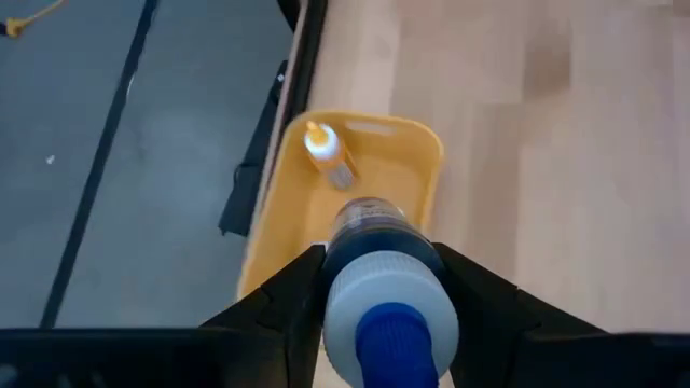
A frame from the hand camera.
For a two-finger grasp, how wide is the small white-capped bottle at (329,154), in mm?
31 millimeters

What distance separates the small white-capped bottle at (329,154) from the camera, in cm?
29.9 centimeters

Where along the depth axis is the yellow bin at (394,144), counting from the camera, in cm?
34.5 centimeters

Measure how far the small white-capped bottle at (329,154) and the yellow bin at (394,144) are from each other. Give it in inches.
3.1 inches

